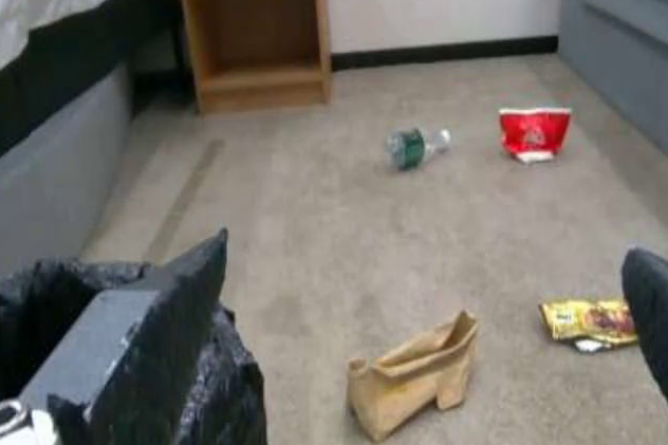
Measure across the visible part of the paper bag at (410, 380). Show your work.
Real size ≈ 16.9 cm
Opposite edges: (350, 408), (473, 352)
Size in the image = √((473 − 350)² + (408 − 352)²) = 135 px
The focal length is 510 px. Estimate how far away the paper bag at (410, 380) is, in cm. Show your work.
Distance from the camera = focal length × real size / size in the image = 510 × 16.9 / 135 = 63.8 cm
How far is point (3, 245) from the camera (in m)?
0.74
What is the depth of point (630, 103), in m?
1.30
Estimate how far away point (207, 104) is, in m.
1.57
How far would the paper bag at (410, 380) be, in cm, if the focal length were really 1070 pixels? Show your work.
Distance from the camera = focal length × real size / size in the image = 1070 × 16.9 / 135 = 133.9 cm
